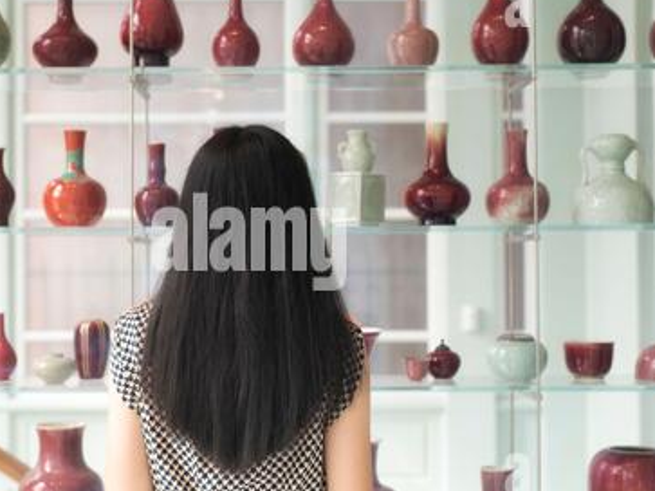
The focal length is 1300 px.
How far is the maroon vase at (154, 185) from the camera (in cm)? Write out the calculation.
Endpoints: (161, 142), (144, 226)
Physical span ≈ 22.3 cm
Span in the image = √((161 - 144)² + (226 - 142)²) = 86 px
Distance = focal length × physical span / span in the image = 1300 × 22.3 / 86 = 337.1 cm
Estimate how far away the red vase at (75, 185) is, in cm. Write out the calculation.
Endpoints: (74, 129), (74, 227)
Physical span ≈ 25.6 cm
Span in the image = 227 - 129 = 98 px
Distance = focal length × physical span / span in the image = 1300 × 25.6 / 98 = 339.6 cm
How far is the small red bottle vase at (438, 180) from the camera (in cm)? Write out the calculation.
Endpoints: (446, 124), (416, 218)
Physical span ≈ 25.7 cm
Span in the image = √((446 - 416)² + (218 - 124)²) = 99 px
Distance = focal length × physical span / span in the image = 1300 × 25.7 / 99 = 337.5 cm
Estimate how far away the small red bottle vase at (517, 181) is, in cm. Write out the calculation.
Endpoints: (520, 123), (493, 218)
Physical span ≈ 25.7 cm
Span in the image = √((520 - 493)² + (218 - 123)²) = 99 px
Distance = focal length × physical span / span in the image = 1300 × 25.7 / 99 = 337.5 cm
